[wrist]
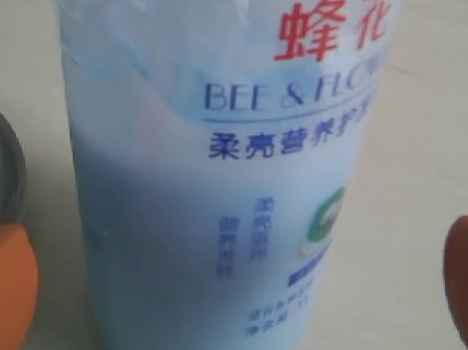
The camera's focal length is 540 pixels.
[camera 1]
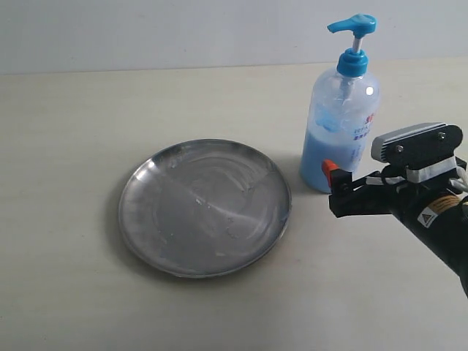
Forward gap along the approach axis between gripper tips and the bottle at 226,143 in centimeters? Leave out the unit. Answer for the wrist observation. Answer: 0.9
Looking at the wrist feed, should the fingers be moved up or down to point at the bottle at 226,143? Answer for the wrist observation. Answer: up
